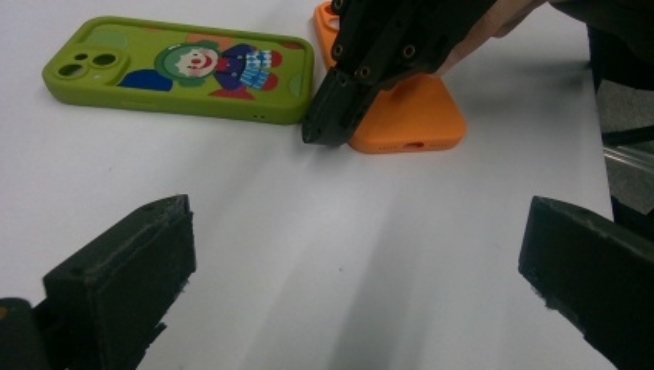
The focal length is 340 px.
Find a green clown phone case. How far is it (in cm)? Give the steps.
Location: (139, 65)
Edge pixels: (54, 56), (310, 81)
Size in pixels = √((310 − 54)² + (81 − 56)²) = 257 px
Actual size ≈ 14.9 cm
Distance = focal length × actual size ÷ size in pixels = 340 × 14.9 ÷ 257 = 19.7 cm
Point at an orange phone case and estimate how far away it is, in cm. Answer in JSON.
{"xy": [414, 122], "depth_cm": 19.6}
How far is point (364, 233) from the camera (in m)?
0.161
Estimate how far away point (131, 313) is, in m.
0.065
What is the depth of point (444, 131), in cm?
19.4
